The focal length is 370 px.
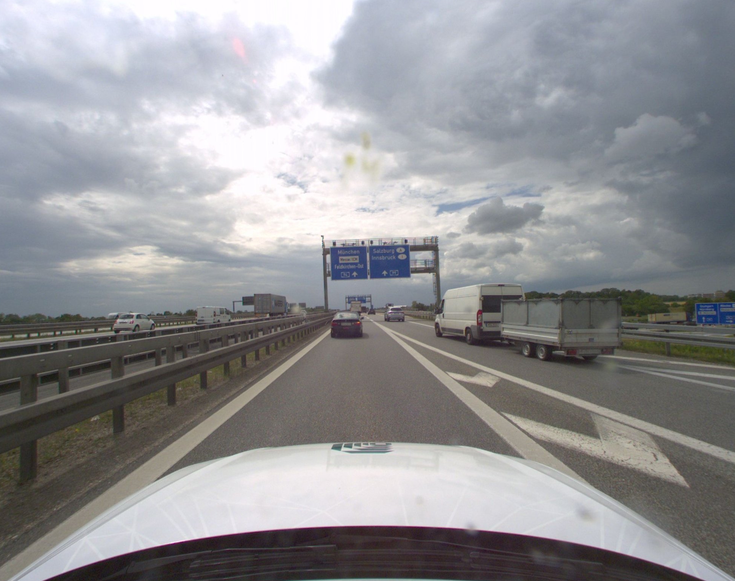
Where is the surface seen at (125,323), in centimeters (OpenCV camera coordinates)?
(-1733, 230, 2577)

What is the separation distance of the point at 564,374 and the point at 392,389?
4.29 metres

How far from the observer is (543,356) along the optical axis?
35.0 feet

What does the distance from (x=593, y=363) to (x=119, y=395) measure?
10746mm

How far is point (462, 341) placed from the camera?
54.0 feet

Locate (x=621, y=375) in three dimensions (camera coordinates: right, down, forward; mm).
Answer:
(5585, 1857, 8202)

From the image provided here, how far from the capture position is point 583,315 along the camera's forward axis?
9.25 meters

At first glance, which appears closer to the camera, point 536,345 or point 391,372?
point 391,372

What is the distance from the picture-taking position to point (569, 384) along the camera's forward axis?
7.10m

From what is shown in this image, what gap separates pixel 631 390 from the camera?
22.0 ft

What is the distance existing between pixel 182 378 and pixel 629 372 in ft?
30.9

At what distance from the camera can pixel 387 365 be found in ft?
31.6

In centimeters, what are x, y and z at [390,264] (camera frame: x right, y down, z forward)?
(291, -324, 4724)

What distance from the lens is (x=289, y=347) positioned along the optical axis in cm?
1477

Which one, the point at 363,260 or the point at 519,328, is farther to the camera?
the point at 363,260

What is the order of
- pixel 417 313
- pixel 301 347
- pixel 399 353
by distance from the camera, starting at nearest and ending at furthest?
pixel 399 353, pixel 301 347, pixel 417 313

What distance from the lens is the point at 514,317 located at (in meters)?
12.9

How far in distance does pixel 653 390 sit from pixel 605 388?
0.80 m

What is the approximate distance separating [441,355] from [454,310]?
5.53 metres

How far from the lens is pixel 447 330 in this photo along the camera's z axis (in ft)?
58.3

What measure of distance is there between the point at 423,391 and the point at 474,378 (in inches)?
68.9

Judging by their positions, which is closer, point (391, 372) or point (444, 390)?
point (444, 390)

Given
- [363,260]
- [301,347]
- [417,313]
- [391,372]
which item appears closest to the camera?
[391,372]
